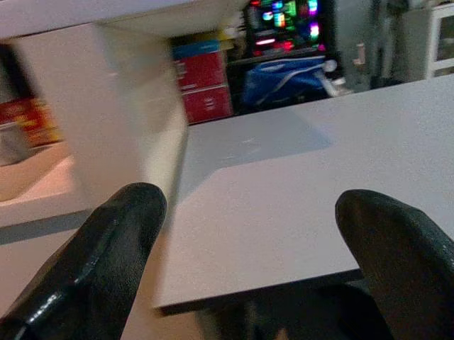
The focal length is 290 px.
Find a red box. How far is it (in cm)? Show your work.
Position in the image: (208, 104)
Endpoints: (185, 108), (229, 100)
Size in the image = √((229 - 185)² + (108 - 100)²) = 45 px
Actual size ≈ 13.4 cm
Distance = focal length × actual size / size in the image = 290 × 13.4 / 45 = 86.4 cm
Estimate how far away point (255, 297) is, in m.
0.275
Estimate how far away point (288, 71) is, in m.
0.907
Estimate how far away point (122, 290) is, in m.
0.070
